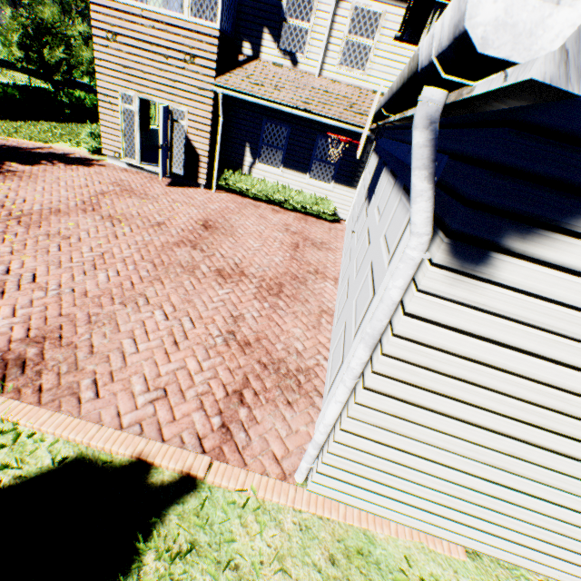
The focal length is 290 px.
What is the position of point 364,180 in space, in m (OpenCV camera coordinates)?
(2.27, -3.39, 8.92)

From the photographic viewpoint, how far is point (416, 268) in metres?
1.63

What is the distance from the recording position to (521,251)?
1429mm

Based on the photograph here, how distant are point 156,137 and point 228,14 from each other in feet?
22.0

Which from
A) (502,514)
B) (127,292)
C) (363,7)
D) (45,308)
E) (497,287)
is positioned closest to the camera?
(497,287)

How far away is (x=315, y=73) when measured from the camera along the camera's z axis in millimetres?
9406

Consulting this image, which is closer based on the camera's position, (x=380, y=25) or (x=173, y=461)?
(x=173, y=461)

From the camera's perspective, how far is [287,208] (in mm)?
11234

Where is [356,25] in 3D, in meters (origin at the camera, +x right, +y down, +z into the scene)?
(2.39, -9.59, 10.53)

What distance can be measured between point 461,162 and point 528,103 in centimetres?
52

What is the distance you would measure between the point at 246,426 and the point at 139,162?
1104 centimetres

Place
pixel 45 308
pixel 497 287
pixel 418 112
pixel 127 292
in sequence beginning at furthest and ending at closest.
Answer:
pixel 127 292
pixel 45 308
pixel 497 287
pixel 418 112

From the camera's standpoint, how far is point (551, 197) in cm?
130

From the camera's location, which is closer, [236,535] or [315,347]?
[236,535]

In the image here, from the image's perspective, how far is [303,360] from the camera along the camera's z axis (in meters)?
4.44

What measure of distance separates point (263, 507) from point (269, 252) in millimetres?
5611

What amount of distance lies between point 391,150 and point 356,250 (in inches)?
67.0

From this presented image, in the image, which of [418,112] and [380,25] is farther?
[380,25]

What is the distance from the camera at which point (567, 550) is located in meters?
2.45

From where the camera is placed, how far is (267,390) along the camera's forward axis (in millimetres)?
3820

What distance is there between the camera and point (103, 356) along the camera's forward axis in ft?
12.2

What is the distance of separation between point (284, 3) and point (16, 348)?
437 inches

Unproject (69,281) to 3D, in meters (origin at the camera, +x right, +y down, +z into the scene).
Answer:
(-3.63, -0.14, 4.77)
